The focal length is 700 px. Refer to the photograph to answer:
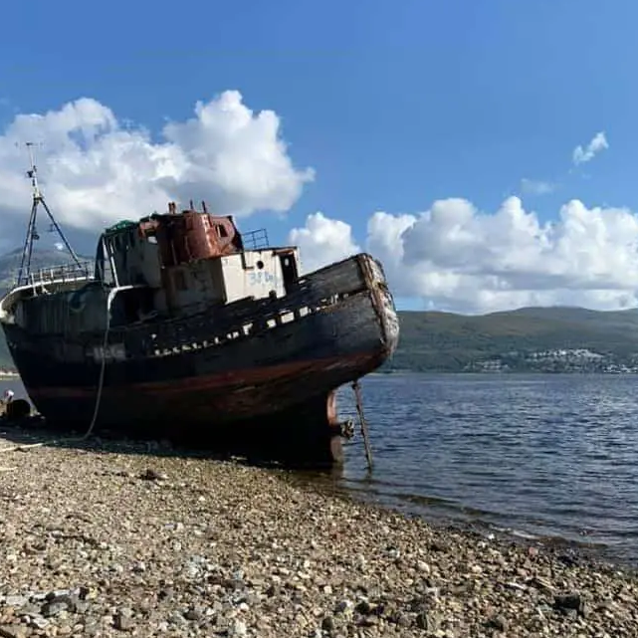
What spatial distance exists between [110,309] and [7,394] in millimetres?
17870

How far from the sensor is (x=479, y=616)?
846 centimetres

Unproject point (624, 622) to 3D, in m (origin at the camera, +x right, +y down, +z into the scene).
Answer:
(3.84, 3.82, 8.82)

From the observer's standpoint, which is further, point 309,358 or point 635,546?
point 309,358

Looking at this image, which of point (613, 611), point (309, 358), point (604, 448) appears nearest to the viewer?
point (613, 611)

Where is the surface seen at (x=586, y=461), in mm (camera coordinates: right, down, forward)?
(10696, 5686, 28024)

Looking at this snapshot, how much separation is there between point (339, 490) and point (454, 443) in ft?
49.6

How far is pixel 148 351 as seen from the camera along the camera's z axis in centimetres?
2465

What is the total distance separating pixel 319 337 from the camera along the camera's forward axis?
2199cm

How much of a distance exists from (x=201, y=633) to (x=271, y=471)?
572 inches

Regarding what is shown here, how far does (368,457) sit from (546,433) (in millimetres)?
18777

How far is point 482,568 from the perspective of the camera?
11004 millimetres

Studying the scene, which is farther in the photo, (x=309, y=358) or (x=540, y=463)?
(x=540, y=463)

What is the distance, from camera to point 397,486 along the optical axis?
69.7 ft

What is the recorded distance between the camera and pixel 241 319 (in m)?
22.7

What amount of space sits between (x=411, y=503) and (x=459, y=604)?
9786 mm

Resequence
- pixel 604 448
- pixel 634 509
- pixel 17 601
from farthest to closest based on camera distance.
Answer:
pixel 604 448, pixel 634 509, pixel 17 601

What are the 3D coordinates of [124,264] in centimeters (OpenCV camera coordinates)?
(-770, -217, 2788)

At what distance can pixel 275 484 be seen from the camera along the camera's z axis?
18843 millimetres

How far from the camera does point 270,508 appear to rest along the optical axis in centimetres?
1497

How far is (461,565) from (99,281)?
2136 cm

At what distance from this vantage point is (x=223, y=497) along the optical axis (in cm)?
1597

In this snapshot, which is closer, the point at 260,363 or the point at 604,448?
the point at 260,363
